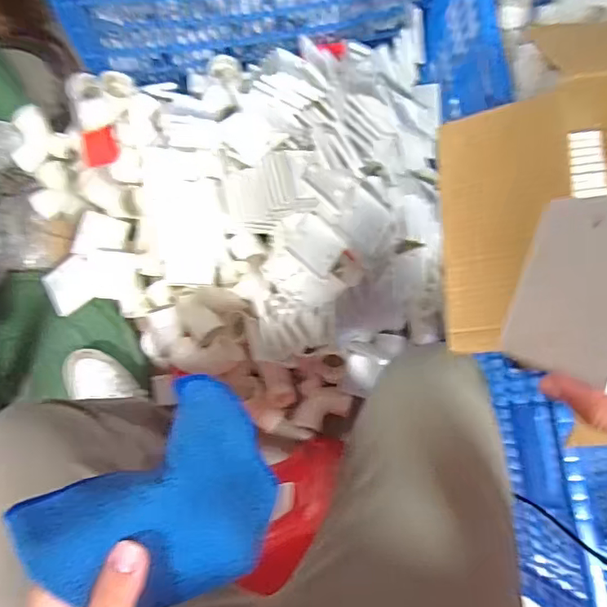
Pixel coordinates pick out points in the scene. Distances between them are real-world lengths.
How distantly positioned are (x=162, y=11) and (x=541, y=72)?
1.890 ft

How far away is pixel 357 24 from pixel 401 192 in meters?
0.315

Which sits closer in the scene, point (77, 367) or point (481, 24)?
point (481, 24)

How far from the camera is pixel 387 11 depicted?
3.351 ft

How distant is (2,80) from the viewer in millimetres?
978

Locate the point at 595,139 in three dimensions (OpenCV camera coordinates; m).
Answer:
(0.301, -0.166, 0.602)

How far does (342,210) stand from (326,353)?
0.238m

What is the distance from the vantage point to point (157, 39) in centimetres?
98.9

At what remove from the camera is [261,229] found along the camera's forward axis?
0.955m

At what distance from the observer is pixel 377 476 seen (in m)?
0.477

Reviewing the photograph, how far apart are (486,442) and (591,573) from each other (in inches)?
10.55

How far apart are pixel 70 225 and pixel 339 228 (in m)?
0.516

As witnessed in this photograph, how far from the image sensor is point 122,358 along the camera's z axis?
989 millimetres

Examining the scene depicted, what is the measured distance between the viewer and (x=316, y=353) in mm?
948

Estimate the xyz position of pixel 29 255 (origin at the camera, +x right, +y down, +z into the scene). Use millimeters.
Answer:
(-518, -86, 1047)

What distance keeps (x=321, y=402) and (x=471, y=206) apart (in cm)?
55.6

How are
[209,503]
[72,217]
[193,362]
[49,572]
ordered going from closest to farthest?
1. [49,572]
2. [209,503]
3. [193,362]
4. [72,217]

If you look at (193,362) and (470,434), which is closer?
(470,434)

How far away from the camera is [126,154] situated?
3.229 ft

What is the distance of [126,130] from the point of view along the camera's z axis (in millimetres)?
988

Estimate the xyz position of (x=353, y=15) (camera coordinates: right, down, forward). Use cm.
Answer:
(8.3, -47.6, 99.6)

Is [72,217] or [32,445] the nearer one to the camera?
[32,445]

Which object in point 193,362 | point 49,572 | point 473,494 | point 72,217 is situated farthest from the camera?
point 72,217
